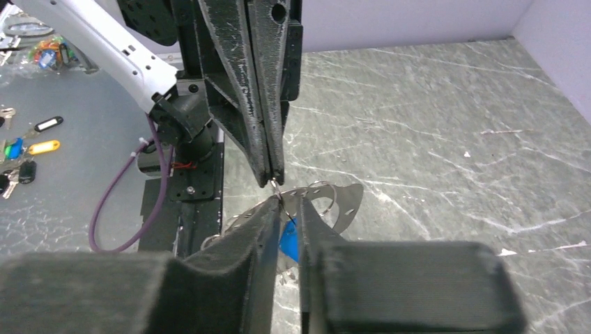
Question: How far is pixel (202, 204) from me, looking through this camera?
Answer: 48.3cm

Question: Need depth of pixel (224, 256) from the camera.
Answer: 7.5cm

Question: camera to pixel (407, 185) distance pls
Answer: 50.5cm

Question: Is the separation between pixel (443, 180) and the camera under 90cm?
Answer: Yes

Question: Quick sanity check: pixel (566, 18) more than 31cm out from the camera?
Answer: Yes

